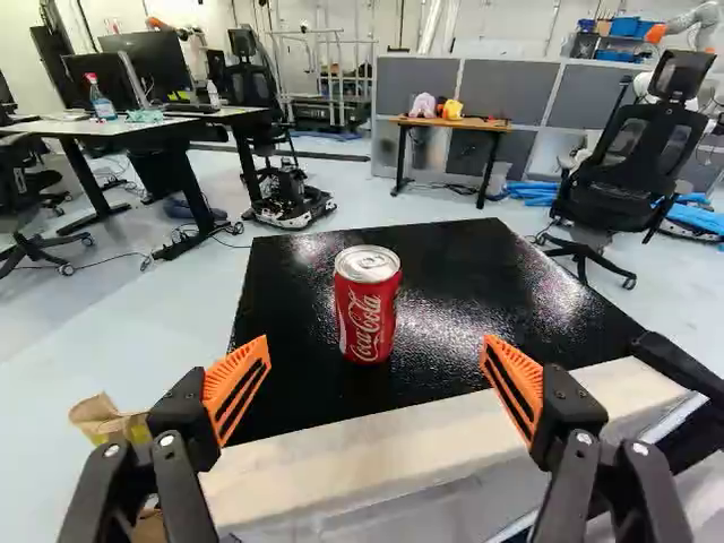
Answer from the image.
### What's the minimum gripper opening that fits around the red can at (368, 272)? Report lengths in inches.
Around 2.0 in, I'd say.

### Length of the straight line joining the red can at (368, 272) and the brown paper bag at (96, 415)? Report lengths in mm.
It comes to 978 mm.

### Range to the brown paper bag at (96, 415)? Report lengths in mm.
About 716 mm from the camera.

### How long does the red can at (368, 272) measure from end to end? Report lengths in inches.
4.5 in.

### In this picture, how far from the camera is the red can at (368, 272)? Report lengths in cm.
21.5 cm, roughly.

